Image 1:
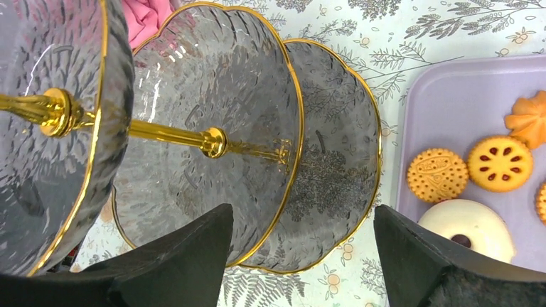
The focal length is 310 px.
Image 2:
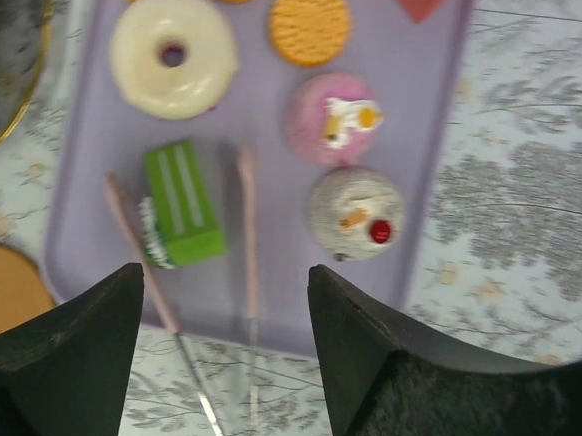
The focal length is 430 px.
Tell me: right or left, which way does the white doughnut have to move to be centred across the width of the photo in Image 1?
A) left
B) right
A
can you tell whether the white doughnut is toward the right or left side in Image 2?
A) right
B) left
B
